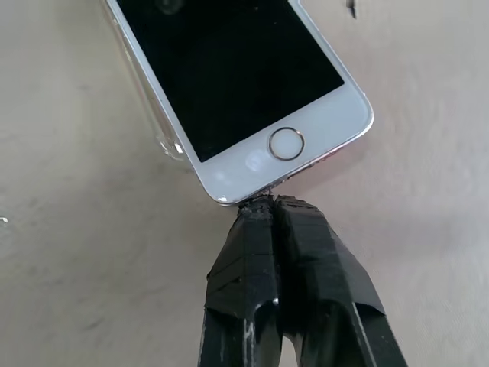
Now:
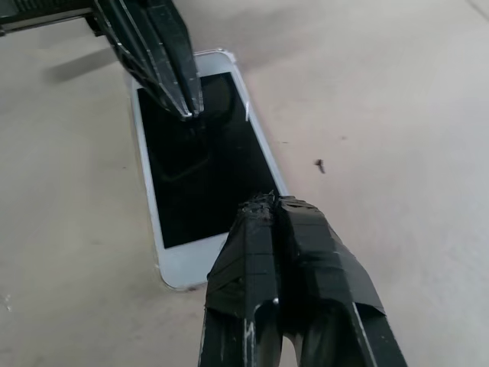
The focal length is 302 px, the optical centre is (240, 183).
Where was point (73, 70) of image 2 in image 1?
out of view
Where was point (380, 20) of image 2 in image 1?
out of view
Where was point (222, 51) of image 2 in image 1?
out of view
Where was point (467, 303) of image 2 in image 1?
out of view
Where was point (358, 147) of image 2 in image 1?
out of view
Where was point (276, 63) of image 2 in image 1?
out of view
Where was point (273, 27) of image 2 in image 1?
out of view
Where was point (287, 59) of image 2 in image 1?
out of view
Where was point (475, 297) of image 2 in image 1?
out of view
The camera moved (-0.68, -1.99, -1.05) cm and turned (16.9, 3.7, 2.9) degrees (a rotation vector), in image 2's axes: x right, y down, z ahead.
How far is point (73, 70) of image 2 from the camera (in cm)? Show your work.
In image 1: out of view, so can't triangulate
Estimated depth ≈ 15.8 cm
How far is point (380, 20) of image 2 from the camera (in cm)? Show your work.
In image 1: out of view, so can't triangulate
Estimated depth ≈ 18.5 cm
